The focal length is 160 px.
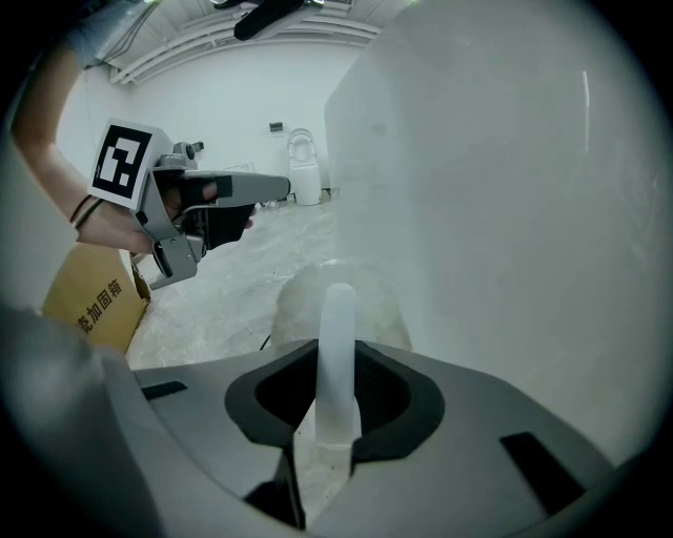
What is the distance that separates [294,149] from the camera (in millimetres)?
1814

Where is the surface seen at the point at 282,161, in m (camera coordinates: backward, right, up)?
(-2.028, -0.810, 1.508)

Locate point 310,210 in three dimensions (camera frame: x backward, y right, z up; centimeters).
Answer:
(-159.3, -27.9, 55.4)

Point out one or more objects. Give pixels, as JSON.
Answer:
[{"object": "bathtub", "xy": [506, 211]}]

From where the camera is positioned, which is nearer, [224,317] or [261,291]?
[224,317]

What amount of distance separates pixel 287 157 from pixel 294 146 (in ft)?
0.906

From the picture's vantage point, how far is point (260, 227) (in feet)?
4.259

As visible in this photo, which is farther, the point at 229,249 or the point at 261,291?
the point at 229,249

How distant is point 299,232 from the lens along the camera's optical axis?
3.613 ft

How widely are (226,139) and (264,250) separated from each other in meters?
2.108

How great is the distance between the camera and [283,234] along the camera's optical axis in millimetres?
1093

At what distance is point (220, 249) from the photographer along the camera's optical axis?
1.001 m

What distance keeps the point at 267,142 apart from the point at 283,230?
170.7cm

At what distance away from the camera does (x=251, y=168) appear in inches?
68.78

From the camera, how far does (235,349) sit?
1.283 ft

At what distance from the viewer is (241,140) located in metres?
1.682

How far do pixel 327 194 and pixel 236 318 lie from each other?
2.071 meters

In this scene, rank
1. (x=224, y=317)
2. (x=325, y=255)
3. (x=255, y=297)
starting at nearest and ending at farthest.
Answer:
(x=224, y=317) < (x=255, y=297) < (x=325, y=255)
